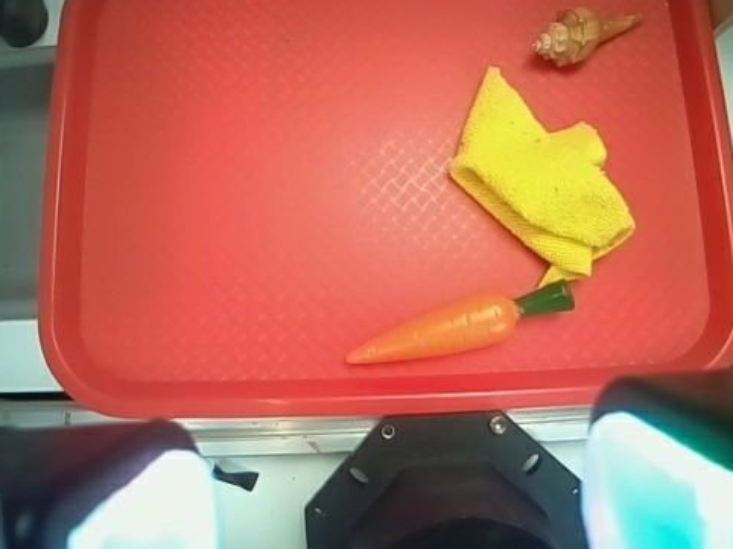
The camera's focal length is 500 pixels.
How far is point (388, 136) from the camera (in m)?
0.31
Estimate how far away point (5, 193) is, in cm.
30.3
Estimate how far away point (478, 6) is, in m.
0.32
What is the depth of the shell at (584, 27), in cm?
30.0
